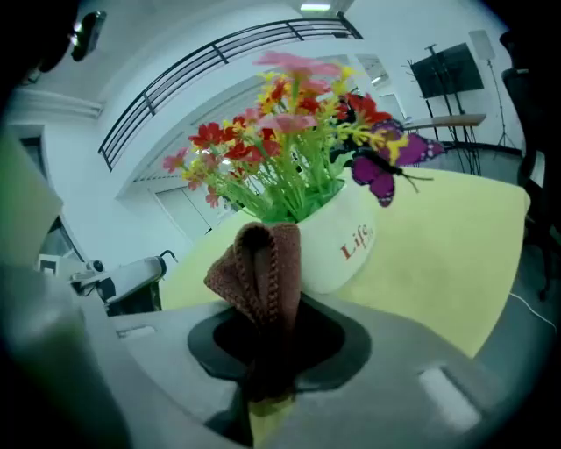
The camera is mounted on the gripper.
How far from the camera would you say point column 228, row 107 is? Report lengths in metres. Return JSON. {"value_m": 2.15}
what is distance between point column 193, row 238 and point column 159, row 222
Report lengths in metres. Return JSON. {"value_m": 1.27}
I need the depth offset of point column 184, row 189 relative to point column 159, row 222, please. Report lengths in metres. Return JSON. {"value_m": 1.76}
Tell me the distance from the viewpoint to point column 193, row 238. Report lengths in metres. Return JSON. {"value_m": 3.70}
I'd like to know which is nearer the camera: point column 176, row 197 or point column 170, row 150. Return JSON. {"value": "point column 170, row 150"}
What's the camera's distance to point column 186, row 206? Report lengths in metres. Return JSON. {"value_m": 4.06}
